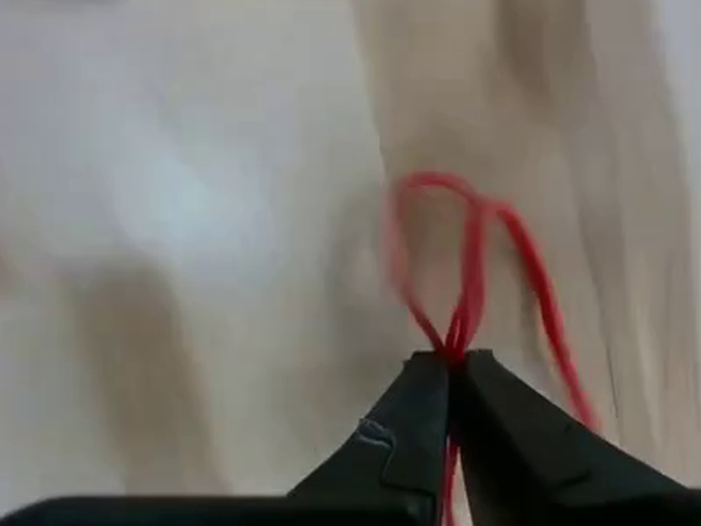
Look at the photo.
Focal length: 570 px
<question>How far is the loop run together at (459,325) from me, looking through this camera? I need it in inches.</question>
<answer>4.4</answer>
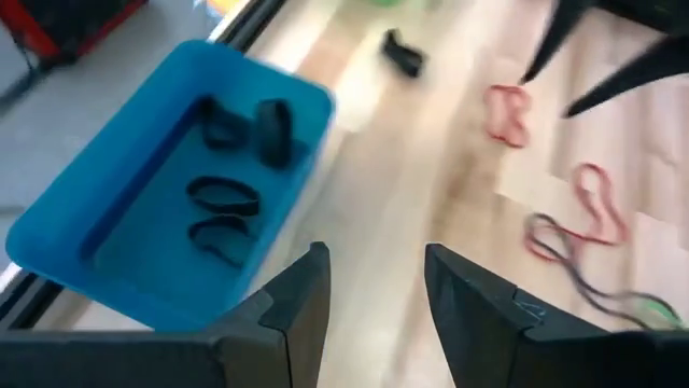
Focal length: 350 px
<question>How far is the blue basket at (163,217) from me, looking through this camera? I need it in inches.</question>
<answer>10.4</answer>
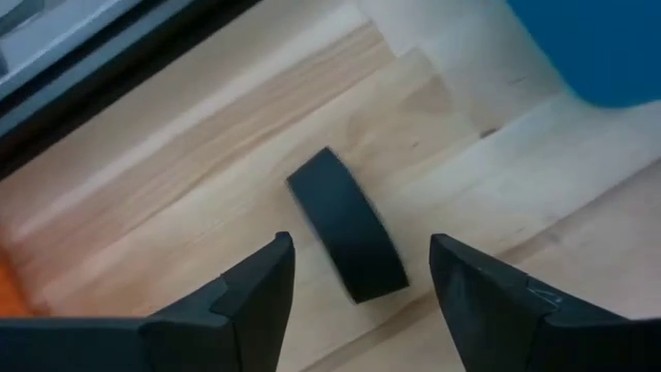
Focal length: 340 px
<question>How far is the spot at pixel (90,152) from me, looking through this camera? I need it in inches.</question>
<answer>5.6</answer>
